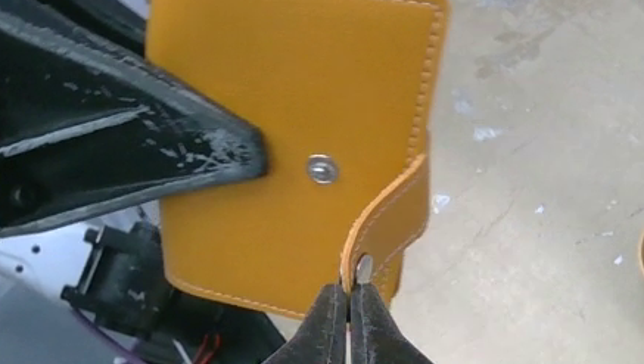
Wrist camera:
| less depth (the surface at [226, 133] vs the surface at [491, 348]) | the surface at [226, 133] |
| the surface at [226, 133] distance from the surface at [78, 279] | 14 inches |
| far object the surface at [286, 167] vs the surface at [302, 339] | the surface at [286, 167] |
